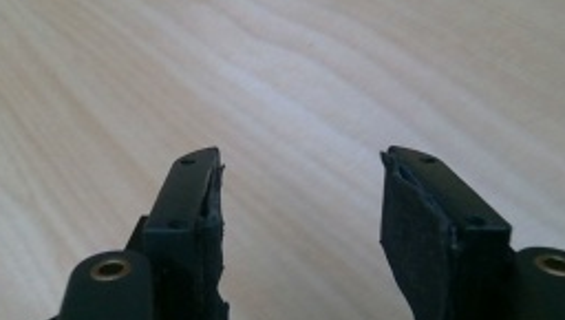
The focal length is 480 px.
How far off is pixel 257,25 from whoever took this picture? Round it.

Roughly 8 in

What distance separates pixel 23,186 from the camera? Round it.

Roughly 7 in

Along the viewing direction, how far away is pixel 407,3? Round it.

Roughly 8 in

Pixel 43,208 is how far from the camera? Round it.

Roughly 7 in

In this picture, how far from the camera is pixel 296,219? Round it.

Roughly 6 in

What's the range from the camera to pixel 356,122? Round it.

Roughly 7 in

